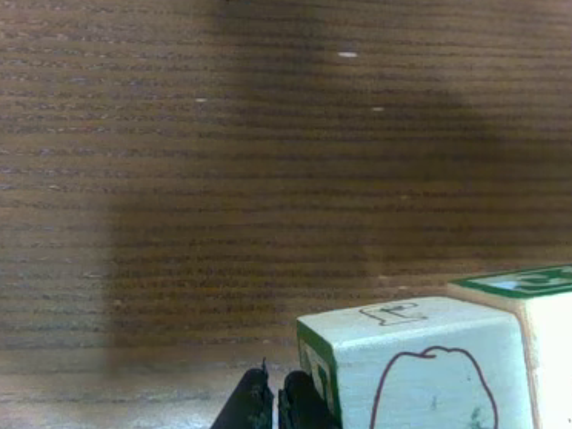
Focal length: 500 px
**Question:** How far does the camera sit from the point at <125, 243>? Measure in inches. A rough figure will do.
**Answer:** I'd estimate 5 inches.

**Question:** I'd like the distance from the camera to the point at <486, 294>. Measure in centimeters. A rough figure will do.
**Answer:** About 9 centimeters from the camera.

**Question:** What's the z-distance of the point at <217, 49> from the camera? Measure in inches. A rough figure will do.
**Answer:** That's 5 inches.

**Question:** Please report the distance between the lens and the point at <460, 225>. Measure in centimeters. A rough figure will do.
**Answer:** The point at <460, 225> sits about 15 centimeters away.

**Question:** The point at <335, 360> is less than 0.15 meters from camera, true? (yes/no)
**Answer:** Yes.

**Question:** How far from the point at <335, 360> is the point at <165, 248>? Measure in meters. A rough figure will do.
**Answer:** Looks like 0.07 meters.

